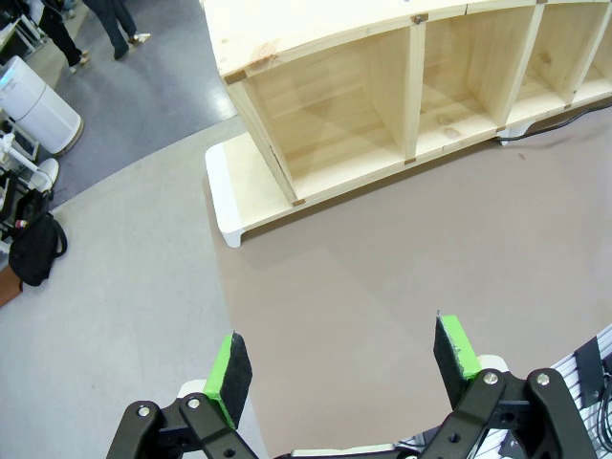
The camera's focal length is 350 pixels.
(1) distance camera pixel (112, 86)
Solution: 235 centimetres
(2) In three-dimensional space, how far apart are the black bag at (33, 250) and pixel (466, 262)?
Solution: 228 centimetres
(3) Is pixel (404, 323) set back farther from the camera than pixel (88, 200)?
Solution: no
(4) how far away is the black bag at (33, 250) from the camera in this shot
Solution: 169 centimetres
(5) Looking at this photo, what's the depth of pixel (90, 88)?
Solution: 245 centimetres
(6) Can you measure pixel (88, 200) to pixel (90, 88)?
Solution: 134 centimetres
